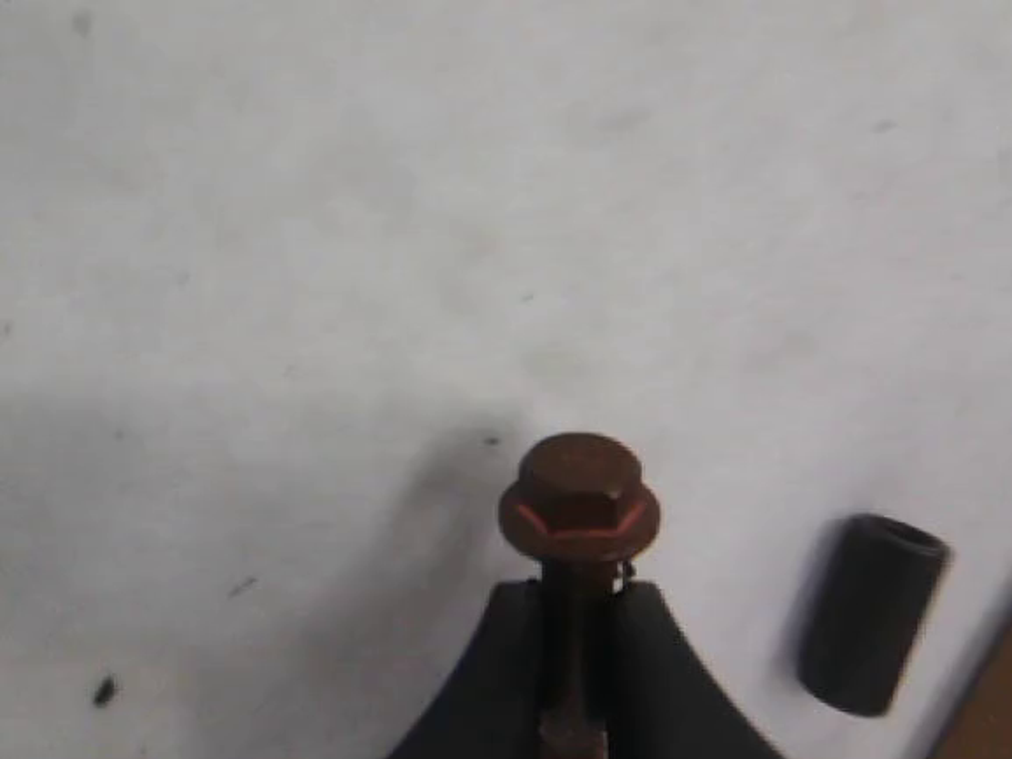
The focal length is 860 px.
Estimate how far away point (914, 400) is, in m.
0.176
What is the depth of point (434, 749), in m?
0.078
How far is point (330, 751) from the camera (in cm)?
14.4
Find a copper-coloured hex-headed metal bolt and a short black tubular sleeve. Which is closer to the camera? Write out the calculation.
Copper-coloured hex-headed metal bolt: at (579, 496), depth ~ 8.9 cm
Short black tubular sleeve: at (870, 614), depth ~ 16.3 cm
Depths: 8.9 < 16.3
Answer: copper-coloured hex-headed metal bolt
